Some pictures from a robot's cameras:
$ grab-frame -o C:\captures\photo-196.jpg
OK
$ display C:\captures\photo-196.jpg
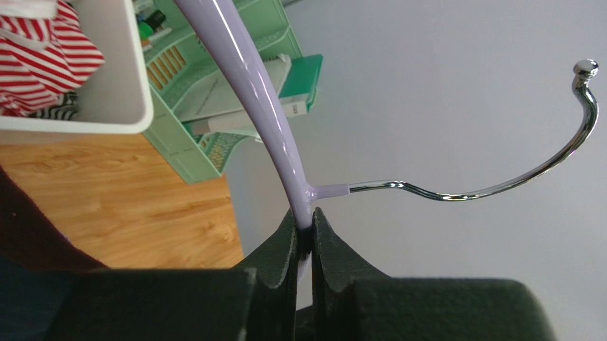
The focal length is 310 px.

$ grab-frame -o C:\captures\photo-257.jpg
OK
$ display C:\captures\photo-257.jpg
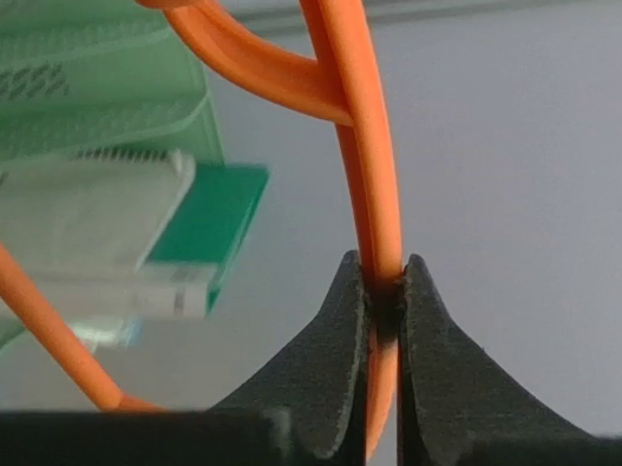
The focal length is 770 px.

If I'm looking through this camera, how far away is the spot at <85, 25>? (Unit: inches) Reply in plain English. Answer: The camera is 28.1 inches from the spot at <85, 25>.
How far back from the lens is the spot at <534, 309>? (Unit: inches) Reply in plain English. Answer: Its depth is about 29.1 inches.
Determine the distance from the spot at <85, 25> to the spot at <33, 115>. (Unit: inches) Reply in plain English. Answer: My estimate is 4.4 inches.
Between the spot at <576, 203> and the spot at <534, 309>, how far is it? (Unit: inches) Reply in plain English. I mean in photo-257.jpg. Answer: 4.5 inches
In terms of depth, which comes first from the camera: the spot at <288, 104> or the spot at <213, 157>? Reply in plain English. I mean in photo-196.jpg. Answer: The spot at <288, 104>.
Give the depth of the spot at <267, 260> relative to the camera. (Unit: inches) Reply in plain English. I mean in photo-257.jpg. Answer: The camera is 31.9 inches from the spot at <267, 260>.
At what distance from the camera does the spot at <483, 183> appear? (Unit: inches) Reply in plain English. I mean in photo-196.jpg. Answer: Depth: 25.2 inches.
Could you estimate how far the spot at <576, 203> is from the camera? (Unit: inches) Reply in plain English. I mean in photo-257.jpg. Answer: Somewhere near 29.5 inches.
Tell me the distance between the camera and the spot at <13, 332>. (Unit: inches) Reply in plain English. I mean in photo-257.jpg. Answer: Close to 29.0 inches.
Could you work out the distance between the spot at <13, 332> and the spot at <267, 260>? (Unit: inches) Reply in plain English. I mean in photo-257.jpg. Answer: Around 9.6 inches, point to point.
